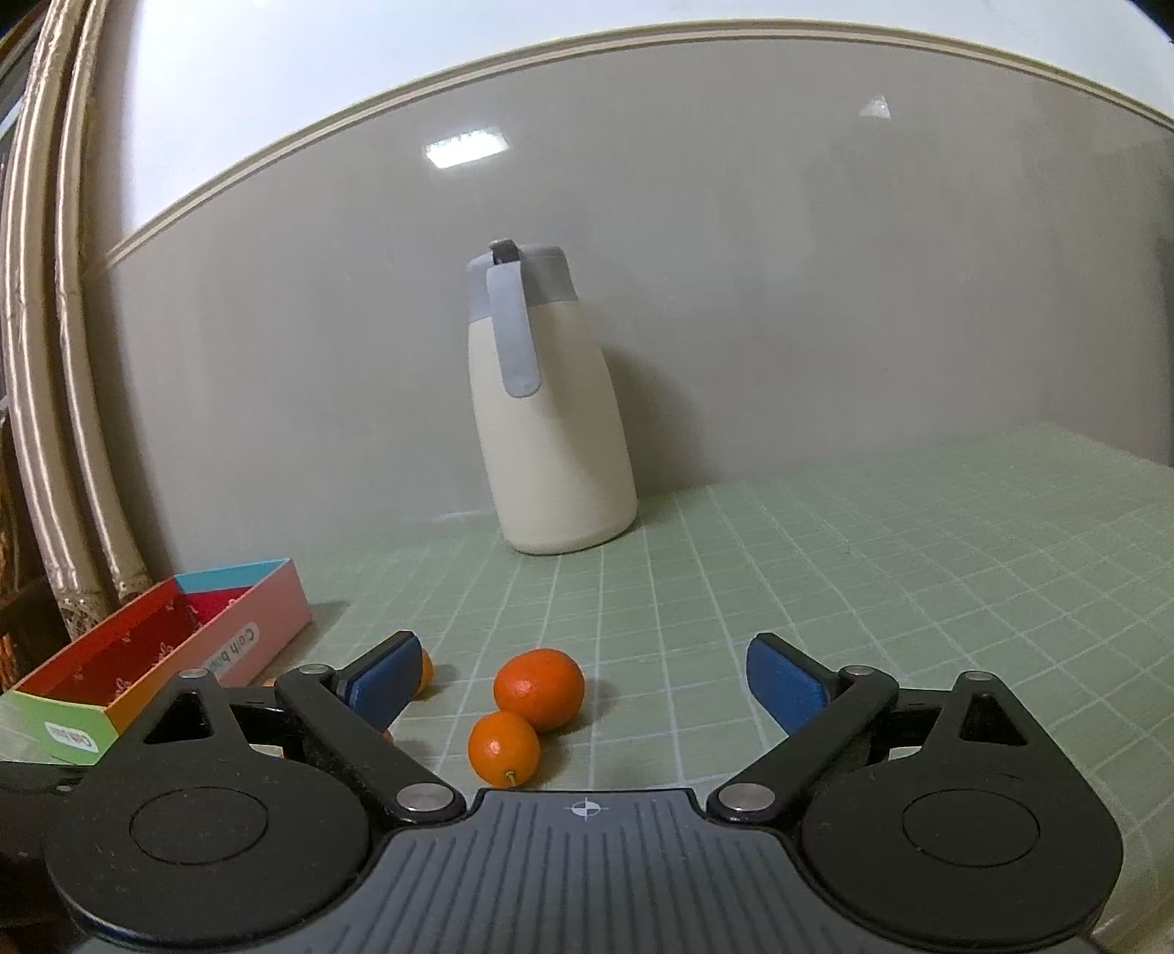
Operator: For the log: distance between the colourful box at (226, 621) and the white thermos jug at (544, 395)? Use mm. Answer in JSON.
Robot: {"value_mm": 293}
Operator: Estimate how far from the lens the colourful box is. Use mm. Answer in JSON.
Robot: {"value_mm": 316}
Operator: What's the distance from my viewpoint to the white thermos jug? Use mm. Answer in JSON.
Robot: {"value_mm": 425}
Operator: Judging by the image, how wide do you think the white thermos jug is? Use mm. Answer in JSON.
Robot: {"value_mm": 117}
Operator: How long is the white thermos jug please? Use mm. Answer in JSON.
Robot: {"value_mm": 262}
